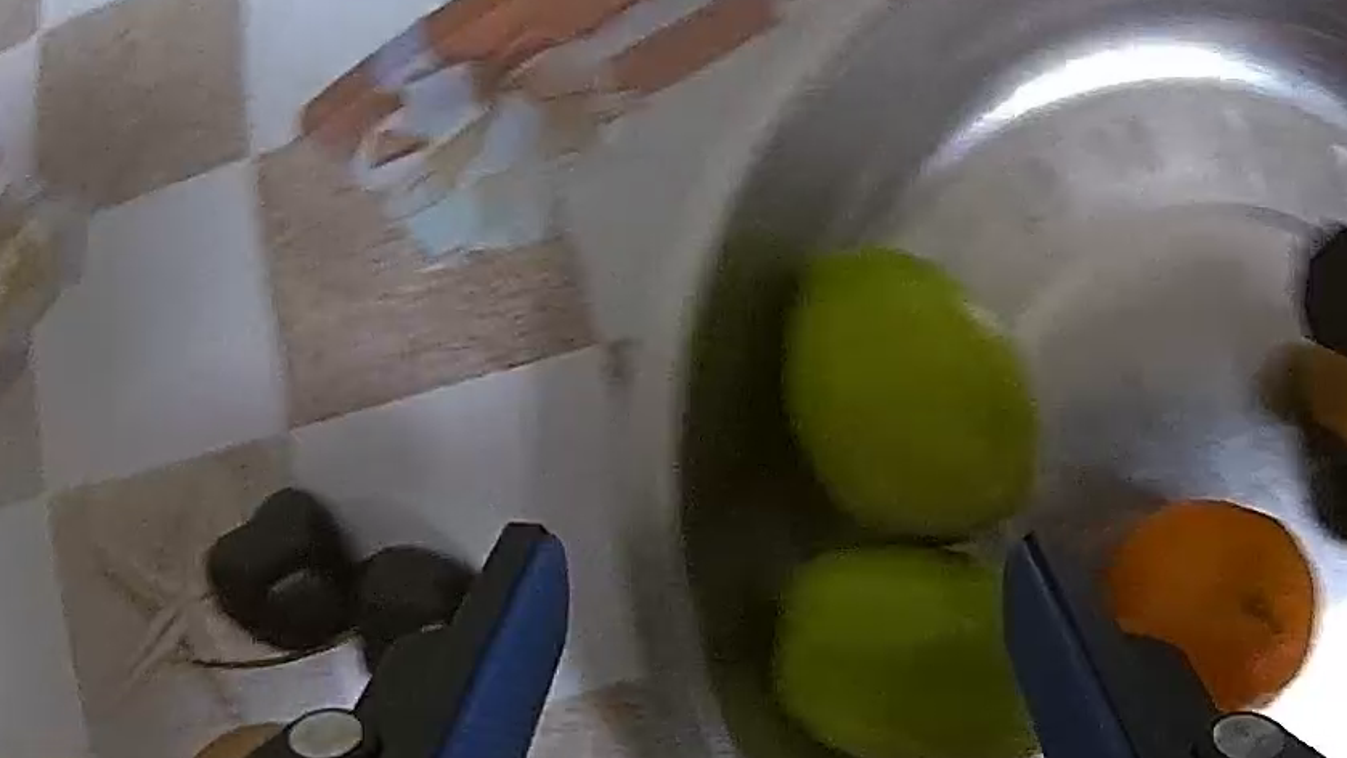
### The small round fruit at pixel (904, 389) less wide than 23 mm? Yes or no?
No.

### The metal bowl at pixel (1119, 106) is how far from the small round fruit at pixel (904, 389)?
Around 89 mm.

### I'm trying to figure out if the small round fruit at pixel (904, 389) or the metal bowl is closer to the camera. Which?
The small round fruit.

